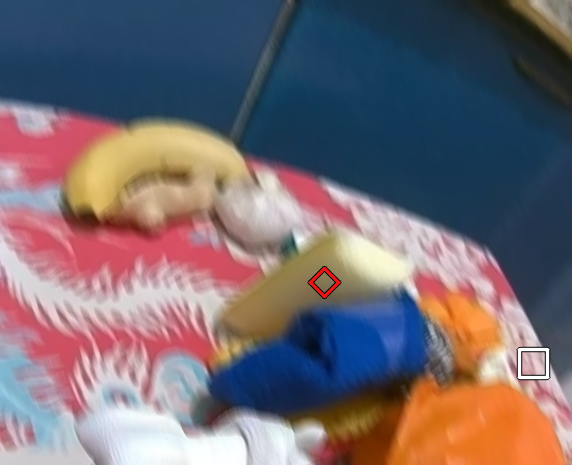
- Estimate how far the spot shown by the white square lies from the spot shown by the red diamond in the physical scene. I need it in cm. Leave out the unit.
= 26.8
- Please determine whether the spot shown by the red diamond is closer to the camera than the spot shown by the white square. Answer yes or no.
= yes
